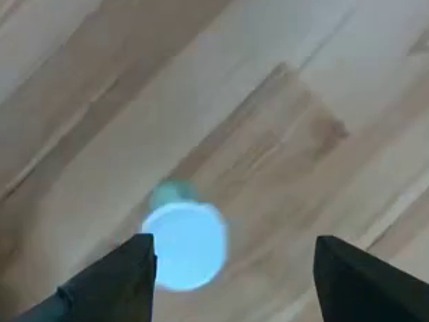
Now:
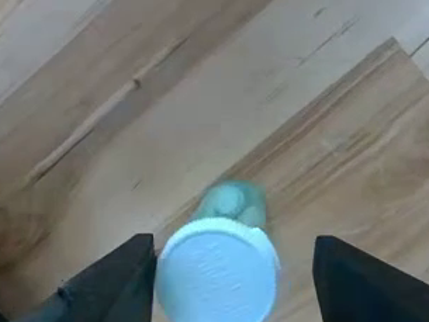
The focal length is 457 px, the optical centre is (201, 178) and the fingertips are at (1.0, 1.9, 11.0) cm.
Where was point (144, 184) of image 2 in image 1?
[102, 192]
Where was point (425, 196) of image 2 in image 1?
[318, 174]
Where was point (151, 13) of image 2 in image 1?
[96, 52]
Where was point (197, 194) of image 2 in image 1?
[143, 197]
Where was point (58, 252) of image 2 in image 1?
[31, 259]
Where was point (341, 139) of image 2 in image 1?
[253, 140]
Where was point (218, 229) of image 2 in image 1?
[182, 208]
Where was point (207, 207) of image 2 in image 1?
[161, 200]
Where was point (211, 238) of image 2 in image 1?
[178, 214]
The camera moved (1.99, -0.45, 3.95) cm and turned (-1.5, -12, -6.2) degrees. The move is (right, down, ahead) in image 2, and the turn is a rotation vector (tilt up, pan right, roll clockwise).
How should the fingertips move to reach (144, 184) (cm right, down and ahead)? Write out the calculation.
In image 1: (102, 192)
Lens distortion: small
With the camera's turn undone = (102, 192) rotated by (1.5, 12, 6.2) degrees = (199, 174)
Parallax in x = 199 − 144 = 55 px
Pixels from centre = 199 − 201 = -2 px
Depth = (focal length × move right − pixels from centre × move ahead) ÷ parallax = (457 × 1.99 − (-2) × 3.95) ÷ 55 = (909.43 − (-7.9)) ÷ 55 = 917.33 ÷ 55 = 16.7 cm
Right of the camera = (x − centre x) × depth ÷ focal length = (144 − 201) × 16.7 ÷ 457 = -2.1 cm
Down from the camera = (y − centre y) × depth ÷ focal length = (184 − 178) × 16.7 ÷ 457 = 0.2 cm
Offset = (right, down, depth) − fingertips = (-2.1, 0.2, 16.7) − (1.0, 1.9, 11.0) = (-3.1, -1.7, 5.7) cm
Is that point where the fingertips would close? no
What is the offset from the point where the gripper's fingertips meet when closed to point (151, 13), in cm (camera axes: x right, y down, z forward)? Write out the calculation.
In image 1: (96, 52)
Lens distortion: small
With the camera's turn undone = (96, 52) rotated by (1.5, 12, 6.2) degrees = (207, 37)
Parallax in x = 207 − 151 = 56 px
Pixels from centre = 207 − 201 = 6 px
Depth = (focal length × move right − pixels from centre × move ahead) ÷ parallax = (457 × 1.99 − 6 × 3.95) ÷ 56 = (909.43 − 23.7) ÷ 56 = 885.73 ÷ 56 = 15.8 cm
Right of the camera = (x − centre x) × depth ÷ focal length = (151 − 201) × 15.8 ÷ 457 = -1.7 cm
Down from the camera = (y − centre y) × depth ÷ focal length = (13 − 178) × 15.8 ÷ 457 = -5.7 cm
Offset = (right, down, depth) − fingertips = (-1.7, -5.7, 15.8) − (1.0, 1.9, 11.0) = (-2.7, -7.6, 4.8) cm
Is that point where the fingertips would close? no
